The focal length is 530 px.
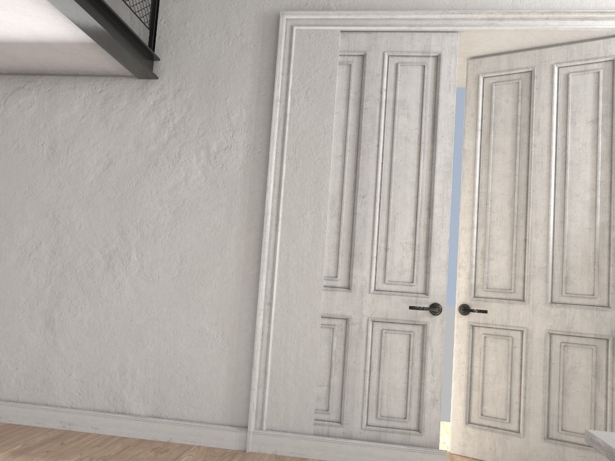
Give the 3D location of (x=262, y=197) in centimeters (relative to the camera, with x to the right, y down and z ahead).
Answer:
(-30, -25, 357)

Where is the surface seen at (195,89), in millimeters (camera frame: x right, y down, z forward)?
(-782, -1019, 3716)

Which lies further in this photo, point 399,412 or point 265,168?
point 265,168

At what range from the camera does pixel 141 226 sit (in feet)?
12.0

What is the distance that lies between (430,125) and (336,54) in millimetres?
795

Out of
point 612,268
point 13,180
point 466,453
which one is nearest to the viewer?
point 612,268

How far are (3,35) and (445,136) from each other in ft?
9.24

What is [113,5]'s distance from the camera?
3865 millimetres

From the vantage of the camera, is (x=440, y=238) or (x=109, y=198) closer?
(x=440, y=238)

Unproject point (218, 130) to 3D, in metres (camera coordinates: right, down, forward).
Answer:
(-0.61, -0.72, 3.66)

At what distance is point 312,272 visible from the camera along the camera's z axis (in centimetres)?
348

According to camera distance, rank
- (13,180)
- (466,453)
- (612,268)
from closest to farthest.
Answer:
(612,268) < (466,453) < (13,180)

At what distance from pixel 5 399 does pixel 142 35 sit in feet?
8.95

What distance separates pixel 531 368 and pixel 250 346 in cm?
183

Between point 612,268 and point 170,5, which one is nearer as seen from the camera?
point 612,268

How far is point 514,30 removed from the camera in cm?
346

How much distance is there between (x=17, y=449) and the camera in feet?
10.3

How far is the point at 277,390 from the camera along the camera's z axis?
3437 millimetres

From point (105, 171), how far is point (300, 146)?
139cm

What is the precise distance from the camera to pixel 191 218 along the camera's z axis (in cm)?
363

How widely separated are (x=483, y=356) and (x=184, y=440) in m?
2.07

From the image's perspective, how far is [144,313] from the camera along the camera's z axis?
3606 millimetres

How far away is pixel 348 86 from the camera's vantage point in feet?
11.9
